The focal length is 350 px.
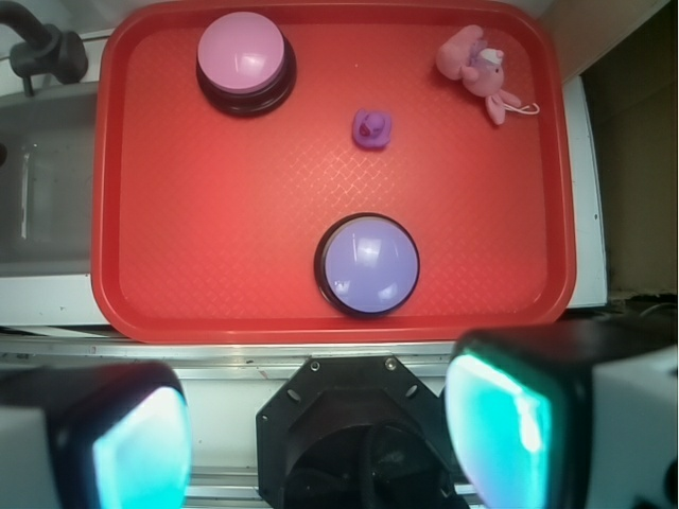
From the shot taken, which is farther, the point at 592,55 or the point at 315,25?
the point at 315,25

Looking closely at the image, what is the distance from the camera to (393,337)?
0.289m

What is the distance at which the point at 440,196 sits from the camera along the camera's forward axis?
307 millimetres

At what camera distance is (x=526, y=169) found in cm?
31.0

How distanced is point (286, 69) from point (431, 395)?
294 mm

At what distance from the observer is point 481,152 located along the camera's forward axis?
1.019 ft

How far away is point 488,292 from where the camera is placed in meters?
0.303

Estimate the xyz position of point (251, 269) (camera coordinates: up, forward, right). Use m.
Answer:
(-0.009, 0.301, -0.060)

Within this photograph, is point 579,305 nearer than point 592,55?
No

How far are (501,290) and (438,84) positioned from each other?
0.195m

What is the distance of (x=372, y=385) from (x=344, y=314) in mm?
62

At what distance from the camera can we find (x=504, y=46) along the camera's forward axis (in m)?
0.319

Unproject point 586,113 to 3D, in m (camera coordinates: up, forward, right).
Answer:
(0.145, 0.326, 0.263)

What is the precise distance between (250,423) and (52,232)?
246 millimetres

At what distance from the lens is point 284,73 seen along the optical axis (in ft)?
0.959

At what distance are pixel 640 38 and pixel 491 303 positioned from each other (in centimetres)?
27.4

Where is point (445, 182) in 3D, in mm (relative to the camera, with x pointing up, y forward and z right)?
(68, 308, 109)

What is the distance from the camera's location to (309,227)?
30.4cm

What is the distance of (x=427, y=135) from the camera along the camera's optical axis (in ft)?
1.019

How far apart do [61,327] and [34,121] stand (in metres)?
0.197
